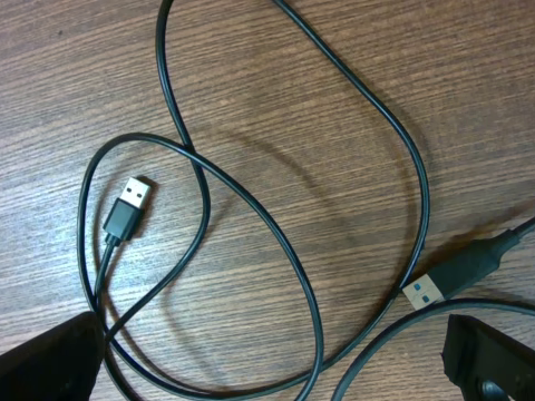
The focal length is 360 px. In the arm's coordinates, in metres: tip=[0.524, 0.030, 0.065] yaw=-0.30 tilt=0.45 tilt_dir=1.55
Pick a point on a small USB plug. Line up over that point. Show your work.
Small USB plug: at (120, 226)
Spot straight below the gripper: (297, 284)
Gap right in the picture ≈ -0.088 m
Gap up in the picture ≈ 0.021 m
Picture right, in the arm's axes = (cos(yaw), sin(yaw)) = (cos(-0.30), sin(-0.30)) = (0.955, -0.296)
Picture up, in the arm's axes = (-sin(yaw), cos(yaw)) = (0.296, 0.955)
Move = gap right × picture right + gap up × picture up = -0.088 × (0.955, -0.296) + 0.021 × (0.296, 0.955) = (-0.078, 0.046) m
Target = tip + move = (0.524, 0.030) + (-0.078, 0.046) = (0.446, 0.076) m
Length of the move = √((-0.078)² + 0.046²) = 0.091 m
Lined up to begin with (within 0.02 m)? 0.091 ≥ 0.02, so no
